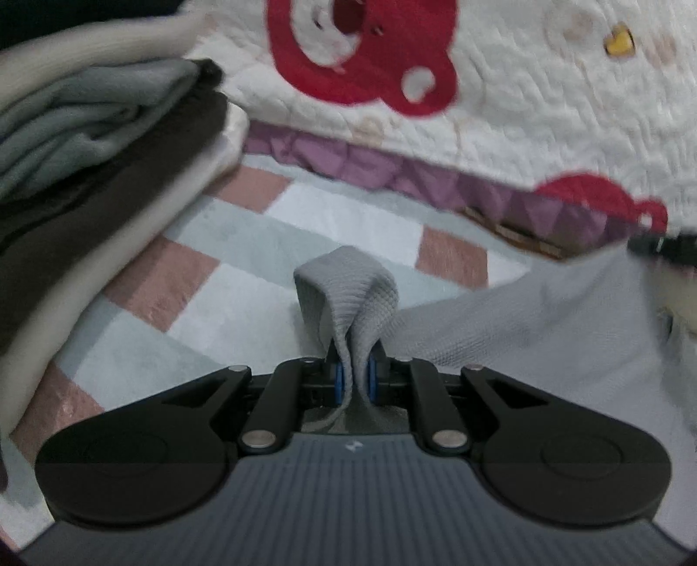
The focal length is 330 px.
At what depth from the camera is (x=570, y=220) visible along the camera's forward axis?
29.3 cm

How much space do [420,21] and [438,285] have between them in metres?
0.247

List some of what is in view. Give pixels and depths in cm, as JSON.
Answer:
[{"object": "purple ruffled hem", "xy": [443, 186], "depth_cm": 32.3}]

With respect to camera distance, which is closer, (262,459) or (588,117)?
(262,459)

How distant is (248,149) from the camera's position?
339 millimetres

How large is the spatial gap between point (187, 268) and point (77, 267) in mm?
87

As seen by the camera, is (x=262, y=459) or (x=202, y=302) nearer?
(x=262, y=459)

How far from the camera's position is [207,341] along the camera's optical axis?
0.184m

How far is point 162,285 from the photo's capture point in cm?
20.2

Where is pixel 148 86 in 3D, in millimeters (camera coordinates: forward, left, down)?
(143, 122, -111)

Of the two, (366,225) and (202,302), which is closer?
(202,302)

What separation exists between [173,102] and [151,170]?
2.13 inches

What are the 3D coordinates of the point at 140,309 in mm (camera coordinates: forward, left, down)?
(186, 144, 25)

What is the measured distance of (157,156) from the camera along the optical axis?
185 millimetres

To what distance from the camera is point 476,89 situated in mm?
262

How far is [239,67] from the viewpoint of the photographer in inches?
11.97

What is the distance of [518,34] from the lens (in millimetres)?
208

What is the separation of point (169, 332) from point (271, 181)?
185 millimetres
